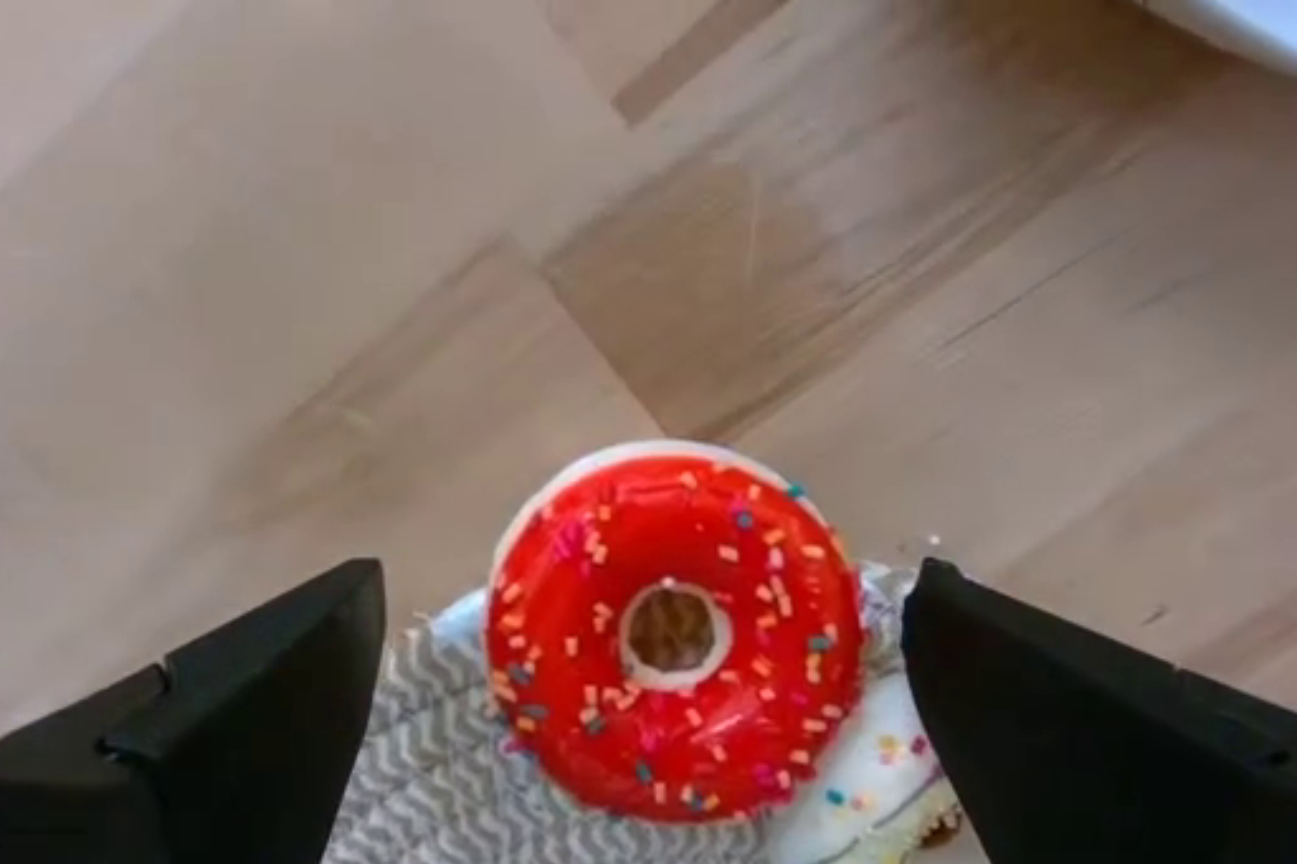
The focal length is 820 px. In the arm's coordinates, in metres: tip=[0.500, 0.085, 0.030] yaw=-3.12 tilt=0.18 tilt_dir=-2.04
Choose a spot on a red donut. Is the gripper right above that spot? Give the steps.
Red donut: at (675, 629)
Where the gripper would land: (657, 607)
Offset right in the picture ≈ -0.001 m
Offset up in the picture ≈ 0.003 m
Picture right, in the arm's axes = (cos(yaw), sin(yaw)) = (cos(-3.12), sin(-3.12)) = (-1.000, -0.022)
Picture up, in the arm's axes = (-sin(yaw), cos(yaw)) = (0.022, -1.000)
Move = offset right × picture right + offset up × picture up = -0.001 × (-1.000, -0.022) + 0.003 × (0.022, -1.000) = (0.001, -0.003) m
New position = tip + move = (0.500, 0.085) + (0.001, -0.003) = (0.501, 0.082) m
Distance to move = √(0.001² + (-0.003)²) = 0.003 m
Lined up (within 0.02 m)? 0.003 < 0.02, so yes
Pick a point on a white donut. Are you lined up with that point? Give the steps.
White donut: at (892, 824)
Where the gripper would land: (657, 607)
Offset right in the picture ≈ 0.027 m
Offset up in the picture ≈ -0.023 m
Picture right, in the arm's axes = (cos(yaw), sin(yaw)) = (cos(-3.12), sin(-3.12)) = (-1.000, -0.022)
Picture up, in the arm's axes = (-sin(yaw), cos(yaw)) = (0.022, -1.000)
Move = offset right × picture right + offset up × picture up = 0.027 × (-1.000, -0.022) + (-0.023) × (0.022, -1.000) = (-0.028, 0.022) m
New position = tip + move = (0.500, 0.085) + (-0.028, 0.022) = (0.472, 0.107) m
Distance to move = √((-0.028)² + 0.022²) = 0.036 m
Lined up (within 0.02 m)? 0.036 ≥ 0.02, so no
